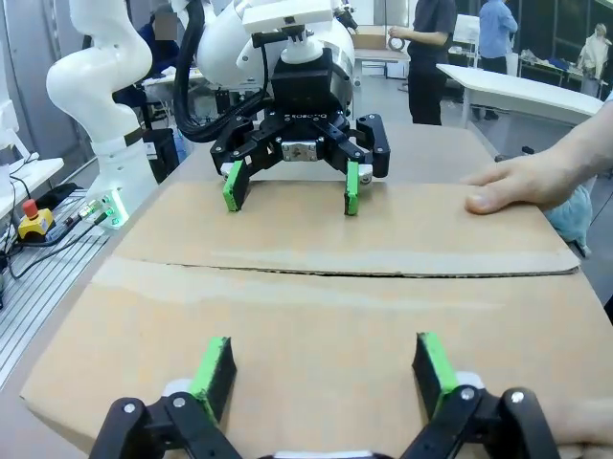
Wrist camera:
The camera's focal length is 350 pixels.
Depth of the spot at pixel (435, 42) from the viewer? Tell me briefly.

Roughly 156.7 centimeters from the viewpoint.

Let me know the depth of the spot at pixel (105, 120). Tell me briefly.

Somewhere near 56.3 centimeters.

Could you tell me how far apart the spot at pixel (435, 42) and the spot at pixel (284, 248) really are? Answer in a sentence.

They're about 185.3 centimeters apart.

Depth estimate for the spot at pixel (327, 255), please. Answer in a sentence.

That's 22.3 centimeters.

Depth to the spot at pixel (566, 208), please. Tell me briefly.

Depth: 147.1 centimeters.

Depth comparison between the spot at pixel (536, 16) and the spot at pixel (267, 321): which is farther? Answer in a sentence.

The spot at pixel (536, 16) is the more distant one.

